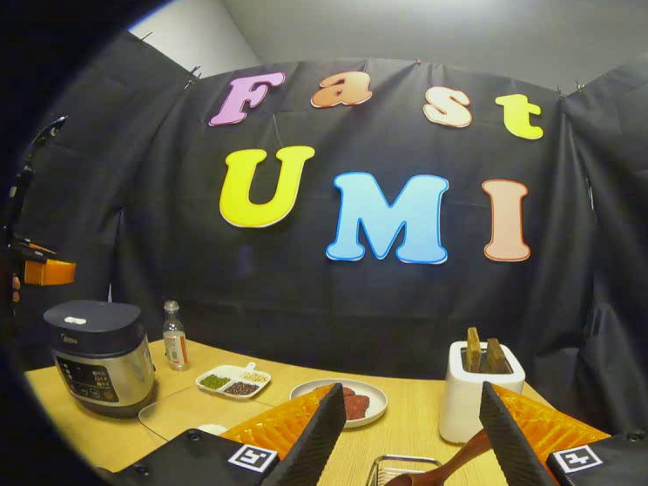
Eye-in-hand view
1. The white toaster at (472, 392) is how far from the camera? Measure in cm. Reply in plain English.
It's 30.1 cm away.
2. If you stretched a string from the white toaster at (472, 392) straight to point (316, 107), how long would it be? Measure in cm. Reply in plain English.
Just about 104.6 cm.
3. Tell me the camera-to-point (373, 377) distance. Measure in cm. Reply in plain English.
Maybe 64.8 cm.
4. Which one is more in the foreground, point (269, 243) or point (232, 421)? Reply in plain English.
Point (232, 421) is closer.
